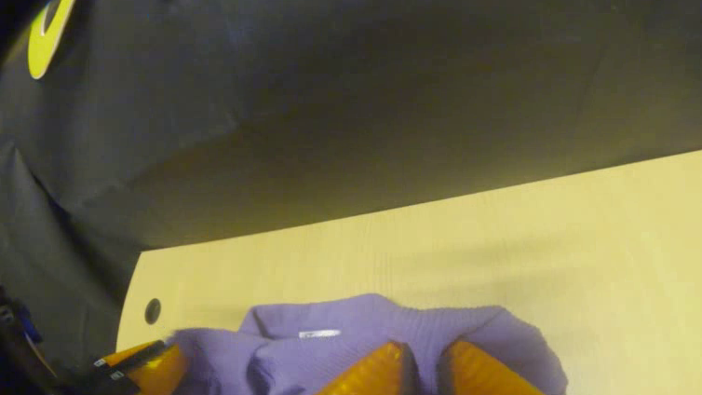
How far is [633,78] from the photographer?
0.161m

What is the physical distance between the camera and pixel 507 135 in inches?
9.93

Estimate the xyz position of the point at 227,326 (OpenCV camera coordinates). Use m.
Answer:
(-0.168, 0.181, 0.331)

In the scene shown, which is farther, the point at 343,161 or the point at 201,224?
the point at 201,224

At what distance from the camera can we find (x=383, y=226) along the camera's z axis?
35.4cm

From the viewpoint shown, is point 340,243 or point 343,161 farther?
point 340,243

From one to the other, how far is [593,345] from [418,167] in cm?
26.1

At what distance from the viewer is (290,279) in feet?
1.152

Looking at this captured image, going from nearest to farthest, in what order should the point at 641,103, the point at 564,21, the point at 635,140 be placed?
the point at 564,21, the point at 641,103, the point at 635,140

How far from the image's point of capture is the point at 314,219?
0.401 meters

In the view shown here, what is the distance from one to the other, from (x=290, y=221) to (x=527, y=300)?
31.2cm

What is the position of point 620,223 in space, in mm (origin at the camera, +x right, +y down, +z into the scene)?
(277, 29, 218)

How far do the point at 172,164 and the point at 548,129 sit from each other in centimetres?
42.4

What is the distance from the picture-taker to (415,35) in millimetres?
189

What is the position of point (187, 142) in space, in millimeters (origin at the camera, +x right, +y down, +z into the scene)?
(-185, -69, 294)

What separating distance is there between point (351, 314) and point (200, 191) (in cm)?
26.7

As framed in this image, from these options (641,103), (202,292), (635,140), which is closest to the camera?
(641,103)

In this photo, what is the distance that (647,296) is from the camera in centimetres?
15.5

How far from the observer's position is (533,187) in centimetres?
29.8

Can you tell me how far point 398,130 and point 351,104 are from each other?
0.173ft

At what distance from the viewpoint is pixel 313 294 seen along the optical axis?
1.054 feet

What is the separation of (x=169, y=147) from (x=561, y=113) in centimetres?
41.5
